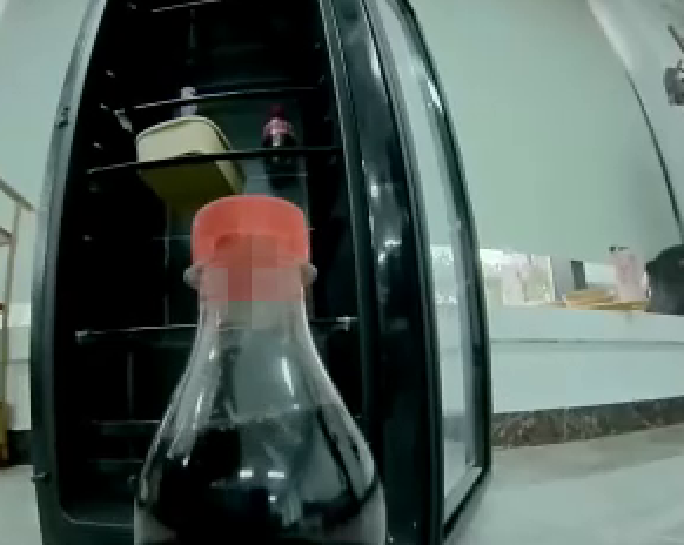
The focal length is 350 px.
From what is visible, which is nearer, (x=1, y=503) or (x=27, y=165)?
(x=1, y=503)

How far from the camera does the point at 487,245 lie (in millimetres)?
1291

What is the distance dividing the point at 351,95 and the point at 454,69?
142.0 centimetres

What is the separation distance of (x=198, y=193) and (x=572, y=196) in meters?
1.57

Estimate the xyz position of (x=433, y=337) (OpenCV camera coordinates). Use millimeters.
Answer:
(77, 51, 293)

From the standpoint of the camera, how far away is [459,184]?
26.61 inches

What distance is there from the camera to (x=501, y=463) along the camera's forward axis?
0.71 meters

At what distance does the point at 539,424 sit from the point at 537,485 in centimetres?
40.8

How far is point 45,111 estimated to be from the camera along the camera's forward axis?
1141 mm

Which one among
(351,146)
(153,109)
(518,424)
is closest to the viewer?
(351,146)

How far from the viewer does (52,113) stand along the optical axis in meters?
1.14

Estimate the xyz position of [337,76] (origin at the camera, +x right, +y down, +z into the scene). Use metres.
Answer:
(0.001, -0.227, 0.409)

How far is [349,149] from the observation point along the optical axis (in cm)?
37.7

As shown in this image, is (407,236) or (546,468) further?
(546,468)

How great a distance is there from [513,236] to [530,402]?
64.6cm

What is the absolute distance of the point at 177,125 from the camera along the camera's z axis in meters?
0.39

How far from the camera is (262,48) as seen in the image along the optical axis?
0.81 meters
